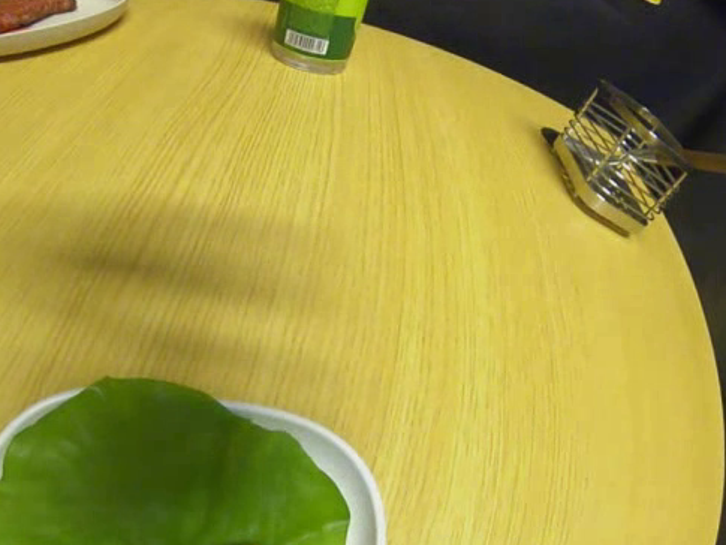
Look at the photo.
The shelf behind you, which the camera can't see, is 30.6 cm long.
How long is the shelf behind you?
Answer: The shelf behind me is 30.6 cm long.
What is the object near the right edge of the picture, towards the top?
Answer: A metal wire basket
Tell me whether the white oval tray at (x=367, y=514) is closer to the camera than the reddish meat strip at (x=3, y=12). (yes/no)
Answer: Yes
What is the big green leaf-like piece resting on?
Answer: A white dish
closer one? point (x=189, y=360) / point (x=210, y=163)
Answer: Point (x=189, y=360)
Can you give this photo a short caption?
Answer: Items on a round wooden table
